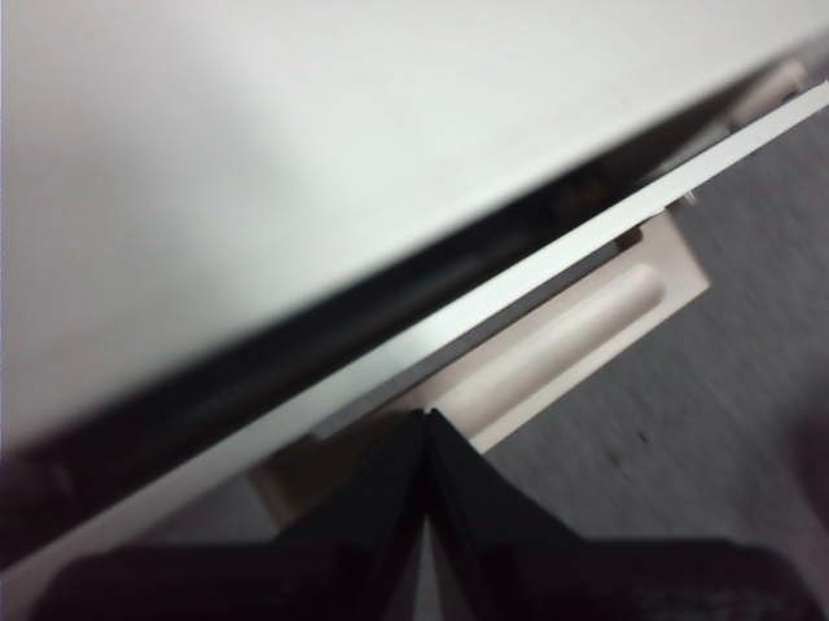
TCP to the handle @ (571, 344) along tool axis (meters): 0.03
lateral move to align with the handle @ (571, 344) (meters; positive means left): -0.04
